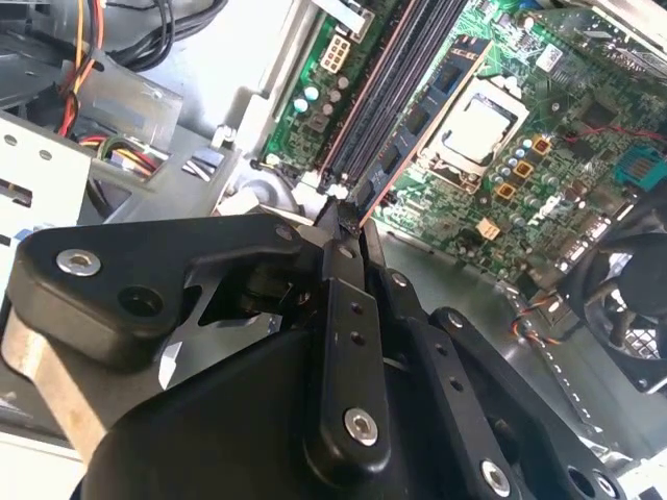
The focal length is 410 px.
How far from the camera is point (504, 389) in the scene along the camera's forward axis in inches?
3.72

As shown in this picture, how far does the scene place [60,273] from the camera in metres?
0.07

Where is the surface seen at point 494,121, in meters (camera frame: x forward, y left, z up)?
(0.268, -0.106, 0.084)

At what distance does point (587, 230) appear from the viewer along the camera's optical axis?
0.31 metres

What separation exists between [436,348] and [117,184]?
0.534 ft

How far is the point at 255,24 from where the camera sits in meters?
0.26

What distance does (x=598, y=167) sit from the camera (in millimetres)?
291

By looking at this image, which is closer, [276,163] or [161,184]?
[161,184]

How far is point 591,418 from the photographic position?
0.24m

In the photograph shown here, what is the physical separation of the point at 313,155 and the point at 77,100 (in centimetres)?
13.9

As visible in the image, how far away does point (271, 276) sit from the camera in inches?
4.23

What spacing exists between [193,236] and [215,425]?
0.147ft

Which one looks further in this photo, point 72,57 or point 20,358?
point 72,57

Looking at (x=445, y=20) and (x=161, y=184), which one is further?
(x=445, y=20)

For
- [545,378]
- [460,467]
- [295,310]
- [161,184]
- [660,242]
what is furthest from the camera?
[545,378]

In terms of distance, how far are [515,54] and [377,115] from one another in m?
0.09

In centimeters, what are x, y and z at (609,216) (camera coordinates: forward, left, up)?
(30.0, -20.4, 2.4)

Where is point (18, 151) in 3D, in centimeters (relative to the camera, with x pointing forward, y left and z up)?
(12.9, 9.9, 3.1)

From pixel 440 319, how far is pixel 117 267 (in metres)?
0.08

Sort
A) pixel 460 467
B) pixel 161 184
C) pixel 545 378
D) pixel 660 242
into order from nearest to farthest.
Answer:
pixel 460 467
pixel 161 184
pixel 660 242
pixel 545 378

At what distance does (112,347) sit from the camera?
0.212ft

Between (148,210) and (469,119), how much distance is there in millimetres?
202

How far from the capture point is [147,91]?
217 mm
